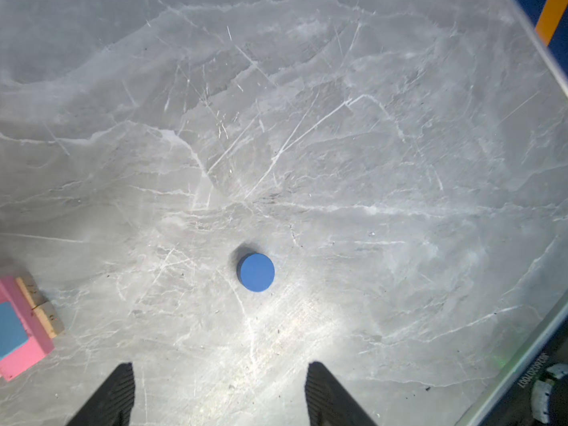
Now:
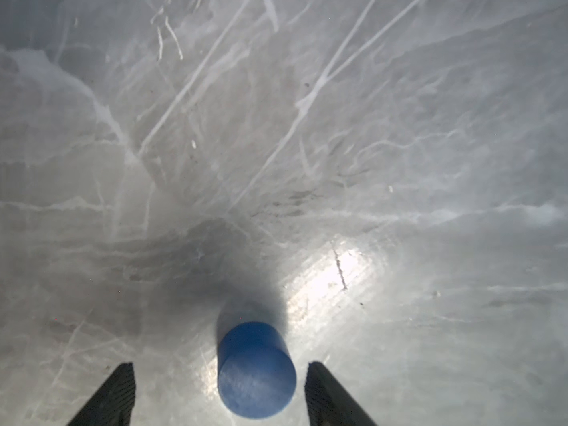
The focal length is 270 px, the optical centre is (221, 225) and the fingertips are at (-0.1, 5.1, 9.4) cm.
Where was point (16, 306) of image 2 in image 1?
[142, 239]
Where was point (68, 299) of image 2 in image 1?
[168, 237]
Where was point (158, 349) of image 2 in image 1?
[208, 265]
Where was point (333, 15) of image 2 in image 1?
[284, 128]
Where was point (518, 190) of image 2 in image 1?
[360, 199]
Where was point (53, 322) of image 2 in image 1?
[159, 248]
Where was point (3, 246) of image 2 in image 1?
[141, 209]
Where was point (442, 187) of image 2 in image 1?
[330, 196]
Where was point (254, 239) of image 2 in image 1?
[254, 213]
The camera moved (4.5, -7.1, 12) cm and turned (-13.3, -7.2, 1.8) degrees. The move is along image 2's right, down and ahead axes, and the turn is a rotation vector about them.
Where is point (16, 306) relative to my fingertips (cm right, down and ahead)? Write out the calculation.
Match in image 1: (142, 239)
Lens distortion: small
Corrected for the turn = (142, 239) rotated by (13.3, 7.2, -1.8) degrees = (176, 178)
Shift in x = 176 - 16 = 160 px
Pixels from centre = 176 - 221 = -45 px
Depth = (focal length · move right - pixels from centre · move ahead) / shift = (270 · 4.5 - (-45) · 12) / 160 = (1215 - (-540)) / 160 = 1755 / 160 = 11.0 cm
Right of the camera ≈ -8.3 cm
Down from the camera ≈ 3.1 cm
Offset = (right, down, depth) - fingertips = (-8.3, 3.1, 11.0) - (-0.1, 5.1, 9.4) = (-8.2, -2.0, 1.6) cm
Between the fingers? no
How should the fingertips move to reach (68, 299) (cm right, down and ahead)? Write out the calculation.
Match in image 1: (168, 237)
Lens distortion: small
Corrected for the turn = (168, 237) rotated by (13.3, 7.2, -1.8) degrees = (202, 175)
Shift in x = 202 - 68 = 134 px
Pixels from centre = 202 - 221 = -19 px
Depth = (focal length · move right - pixels from centre · move ahead) / shift = (270 · 4.5 - (-19) · 12) / 134 = (1215 - (-228)) / 134 = 1443 / 134 = 10.8 cm
Right of the camera ≈ -6.1 cm
Down from the camera ≈ 2.8 cm
Offset = (right, down, depth) - fingertips = (-6.1, 2.8, 10.8) - (-0.1, 5.1, 9.4) = (-6.0, -2.3, 1.4) cm
Between the fingers? no
